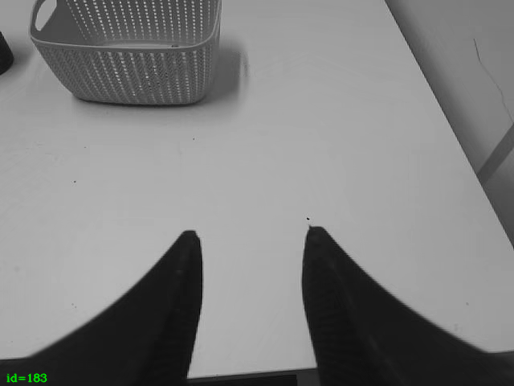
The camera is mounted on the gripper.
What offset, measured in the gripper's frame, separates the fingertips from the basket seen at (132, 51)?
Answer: left: 12.0 cm; up: 2.2 cm; forward: 33.0 cm
